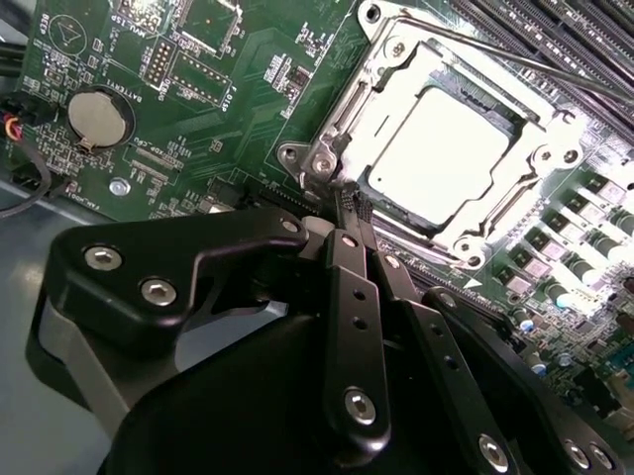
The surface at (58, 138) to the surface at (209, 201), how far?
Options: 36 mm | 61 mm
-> 61 mm
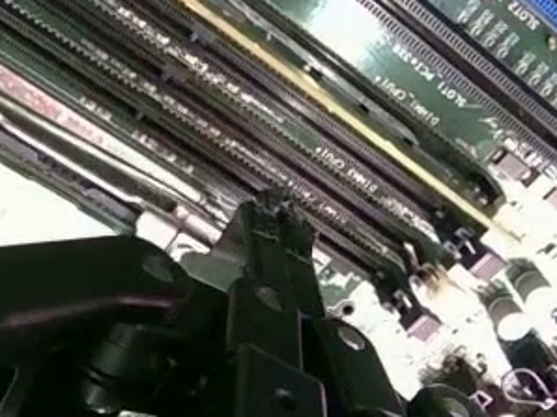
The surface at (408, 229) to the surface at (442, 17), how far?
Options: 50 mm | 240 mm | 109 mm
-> 50 mm
